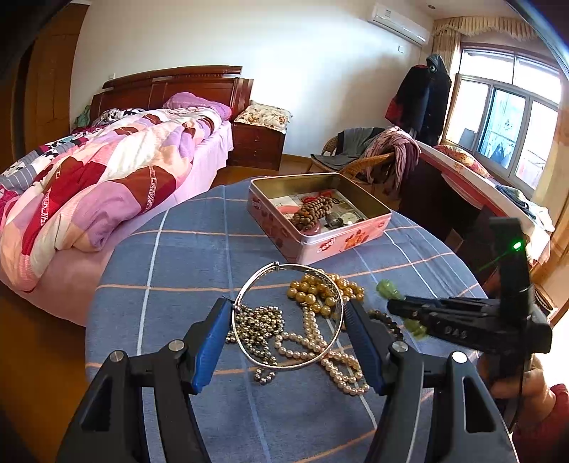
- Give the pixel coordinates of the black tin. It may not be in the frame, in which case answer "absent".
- absent
